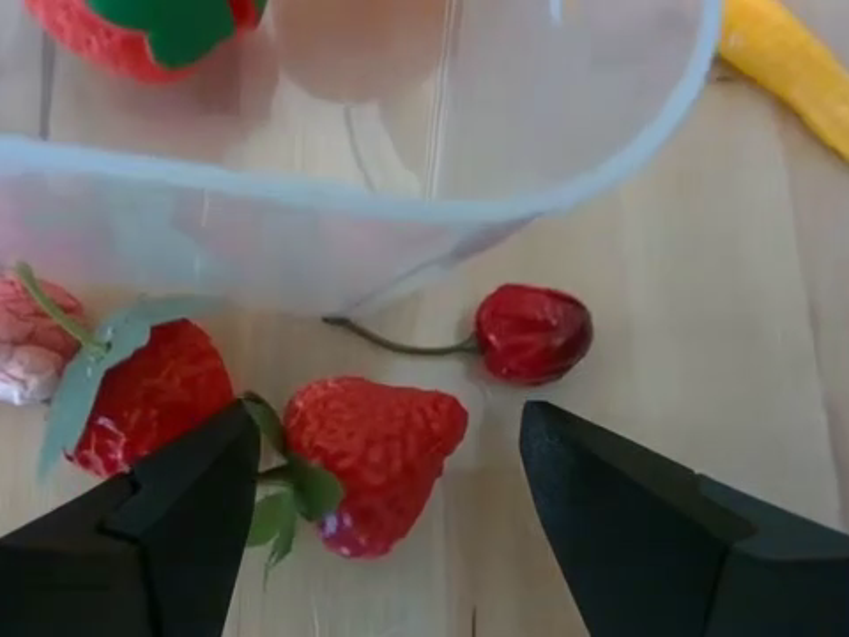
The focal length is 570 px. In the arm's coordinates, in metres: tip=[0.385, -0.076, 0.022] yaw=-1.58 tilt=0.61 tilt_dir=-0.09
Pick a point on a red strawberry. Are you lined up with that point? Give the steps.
Red strawberry: pixel (372, 450)
Going straight down, the gripper lands at: (393, 423)
Error right in the image: about -0.005 m
Error up in the image: about -0.005 m
Image right, in the arm's axes = (cos(yaw), sin(yaw)) = (cos(-1.58), sin(-1.58)) = (-0.009, -1.000)
Image up, in the arm's axes = (-sin(yaw), cos(yaw)) = (1.000, -0.009)
Move = error right * image right + error up * image up = -0.005 * (-0.009, -1.000) + (-0.005) * (1.000, -0.009) = (-0.005, 0.005) m
Target = tip + move = (0.385, -0.076) + (-0.005, 0.005) = (0.380, -0.071) m
Length of the move = sqrt((-0.005)^2 + 0.005^2) = 0.007 m
Lined up (within 0.02 m)? 0.007 < 0.02, so yes
